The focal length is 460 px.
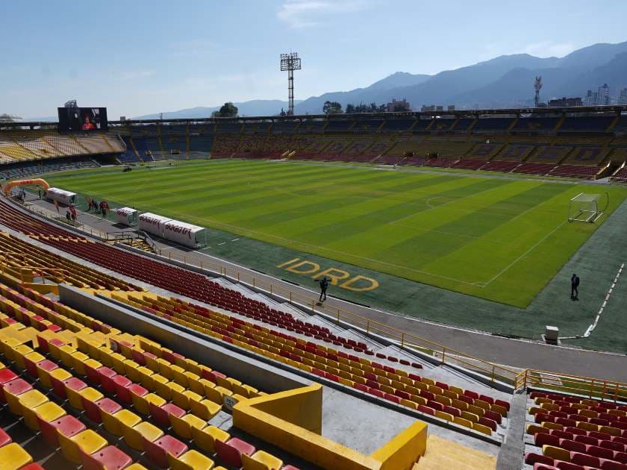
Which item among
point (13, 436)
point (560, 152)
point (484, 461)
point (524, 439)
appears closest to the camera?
point (13, 436)

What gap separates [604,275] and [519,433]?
2049 cm

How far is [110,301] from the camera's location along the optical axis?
48.8 ft

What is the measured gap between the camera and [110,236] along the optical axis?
1381 inches

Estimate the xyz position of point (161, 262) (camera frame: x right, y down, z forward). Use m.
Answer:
(-9.47, 1.74, 27.61)

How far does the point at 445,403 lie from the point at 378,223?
27.3 meters

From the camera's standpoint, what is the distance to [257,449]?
7657 mm

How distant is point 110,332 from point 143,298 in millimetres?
5652

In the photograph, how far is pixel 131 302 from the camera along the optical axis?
52.9 feet

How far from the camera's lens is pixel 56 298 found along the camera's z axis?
1577cm

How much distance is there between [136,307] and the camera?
49.2ft

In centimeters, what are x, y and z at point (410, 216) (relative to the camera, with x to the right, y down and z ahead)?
(839, -161, 4124)

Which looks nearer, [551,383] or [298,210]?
[551,383]

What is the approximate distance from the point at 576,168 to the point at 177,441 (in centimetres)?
7250

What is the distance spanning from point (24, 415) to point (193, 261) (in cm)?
2257

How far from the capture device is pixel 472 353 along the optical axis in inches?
728

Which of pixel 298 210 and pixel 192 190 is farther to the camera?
pixel 192 190

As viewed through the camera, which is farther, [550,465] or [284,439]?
[550,465]

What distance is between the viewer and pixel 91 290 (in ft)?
54.2

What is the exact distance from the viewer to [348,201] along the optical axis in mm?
47727

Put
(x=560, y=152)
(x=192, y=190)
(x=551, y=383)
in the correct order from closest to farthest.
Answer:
1. (x=551, y=383)
2. (x=192, y=190)
3. (x=560, y=152)

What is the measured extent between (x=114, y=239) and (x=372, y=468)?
3154 cm

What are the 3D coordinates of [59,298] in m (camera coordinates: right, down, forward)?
(-9.26, 2.33, 15.82)
